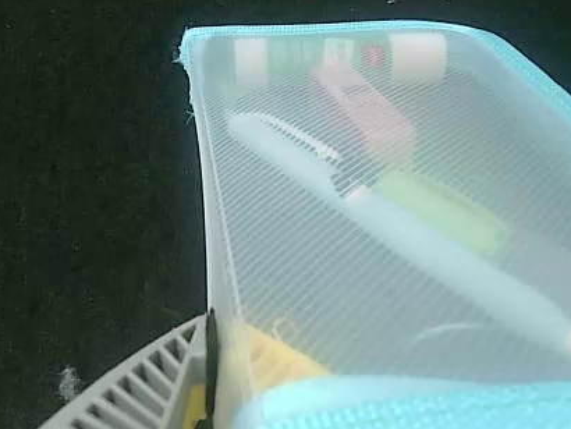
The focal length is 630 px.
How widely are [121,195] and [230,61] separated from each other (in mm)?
71

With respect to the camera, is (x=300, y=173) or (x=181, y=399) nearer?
(x=181, y=399)

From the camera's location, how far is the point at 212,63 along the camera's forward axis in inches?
10.60

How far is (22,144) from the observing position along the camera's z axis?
264 mm

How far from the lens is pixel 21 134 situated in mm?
266

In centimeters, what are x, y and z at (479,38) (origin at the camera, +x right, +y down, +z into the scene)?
(8.6, -7.7, 28.5)

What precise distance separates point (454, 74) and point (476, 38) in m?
0.033

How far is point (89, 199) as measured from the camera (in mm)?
259

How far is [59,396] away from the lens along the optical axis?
0.775ft

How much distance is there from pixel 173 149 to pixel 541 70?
0.518ft

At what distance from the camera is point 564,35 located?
0.942 feet

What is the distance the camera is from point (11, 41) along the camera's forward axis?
0.277 meters

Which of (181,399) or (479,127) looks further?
(479,127)

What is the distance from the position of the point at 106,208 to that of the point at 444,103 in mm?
142

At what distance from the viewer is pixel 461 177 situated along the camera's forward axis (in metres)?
0.225

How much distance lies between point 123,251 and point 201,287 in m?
0.035

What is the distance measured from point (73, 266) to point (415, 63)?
0.161 m

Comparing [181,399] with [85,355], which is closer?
[181,399]

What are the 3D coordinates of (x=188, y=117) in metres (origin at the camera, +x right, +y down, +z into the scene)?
(-0.041, -0.041, 0.270)

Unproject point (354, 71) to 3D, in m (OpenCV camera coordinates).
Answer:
(0.028, -0.058, 0.260)

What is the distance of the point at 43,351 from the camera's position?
9.50 inches
